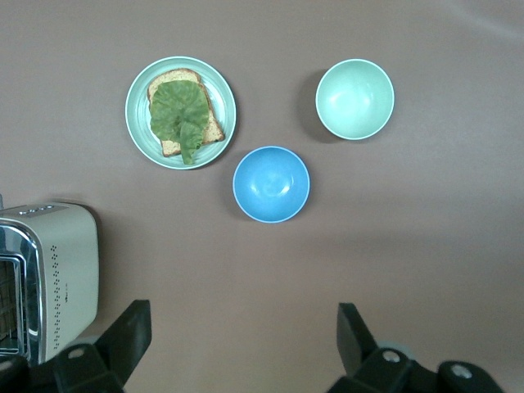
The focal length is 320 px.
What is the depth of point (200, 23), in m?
0.57
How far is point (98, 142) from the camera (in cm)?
59.8
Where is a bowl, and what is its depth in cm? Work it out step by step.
Location: (272, 176)
Edge pixels: (232, 184), (309, 184)
Apparent size = 309 − 232 = 77 px
True size ≈ 13.7 cm
Distance = focal length × true size / apparent size = 320 × 13.7 / 77 = 56.9 cm
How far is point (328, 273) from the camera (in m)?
0.63
